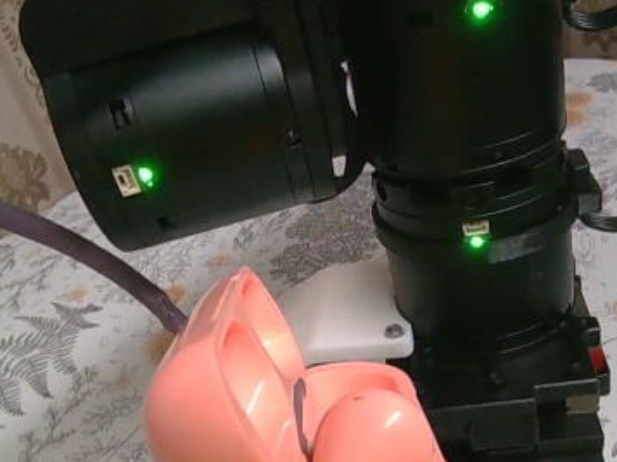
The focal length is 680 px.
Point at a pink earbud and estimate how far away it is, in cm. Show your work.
Location: (375, 447)
Endpoints: (311, 458), (432, 458)
Span in pixels = 432 - 311 = 121 px
Actual span ~ 1.5 cm
Depth = focal length * actual span / span in pixels = 680 * 1.5 / 121 = 8.4 cm
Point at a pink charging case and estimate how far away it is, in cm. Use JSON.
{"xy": [237, 407], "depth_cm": 7.1}
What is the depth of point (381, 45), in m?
0.160
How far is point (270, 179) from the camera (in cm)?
16.4
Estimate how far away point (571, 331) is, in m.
0.204
